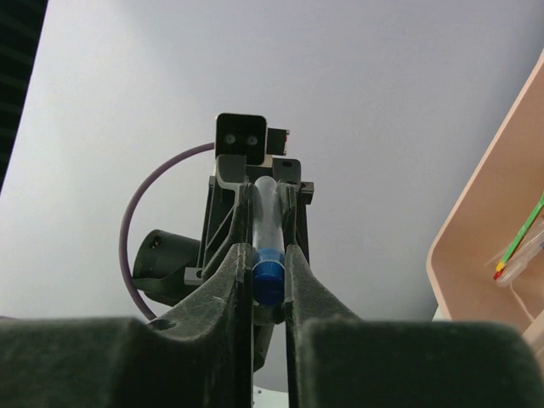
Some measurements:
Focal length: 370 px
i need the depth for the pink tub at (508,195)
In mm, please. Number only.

404

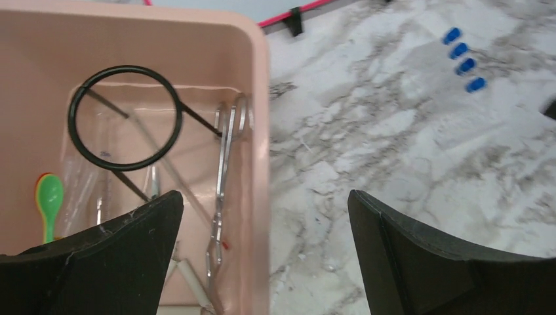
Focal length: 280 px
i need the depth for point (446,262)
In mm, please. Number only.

65

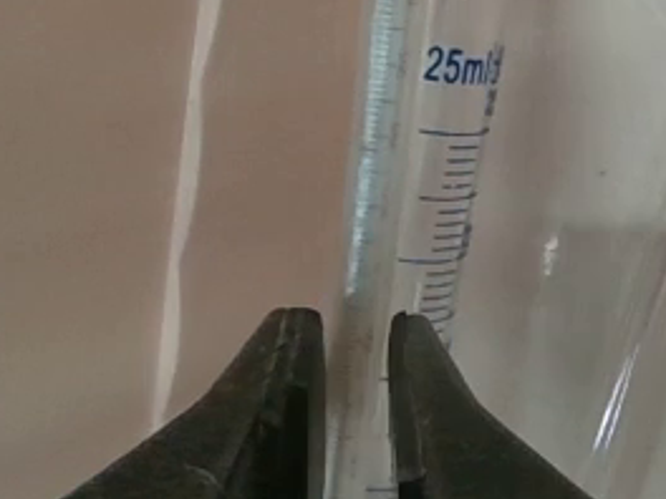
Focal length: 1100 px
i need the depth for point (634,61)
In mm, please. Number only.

155

